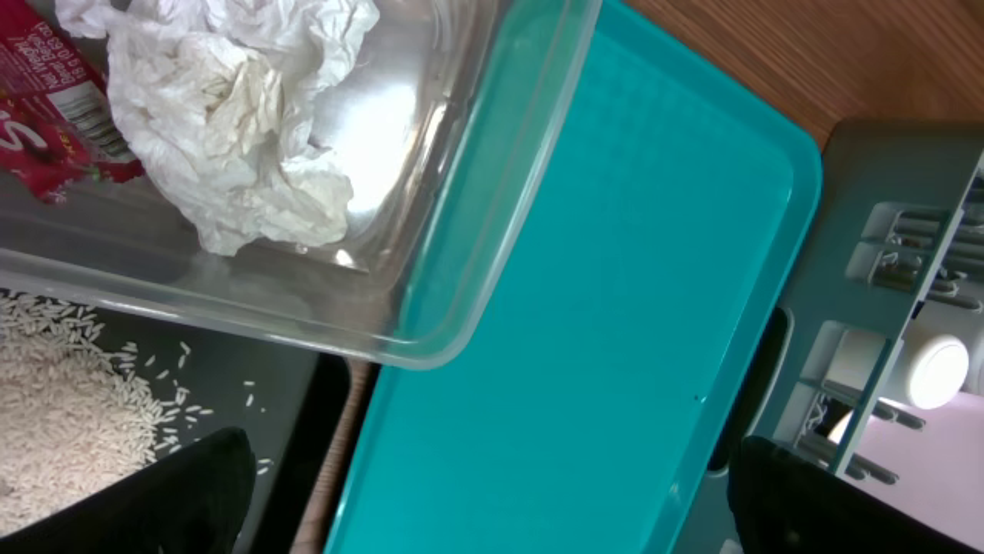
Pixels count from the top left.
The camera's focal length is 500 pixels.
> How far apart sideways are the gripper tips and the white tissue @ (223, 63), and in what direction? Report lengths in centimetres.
9.7 centimetres left
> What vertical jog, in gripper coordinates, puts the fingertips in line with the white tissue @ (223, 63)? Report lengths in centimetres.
6.3 centimetres up
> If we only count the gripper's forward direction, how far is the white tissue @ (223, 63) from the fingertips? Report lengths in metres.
roughly 0.123 metres
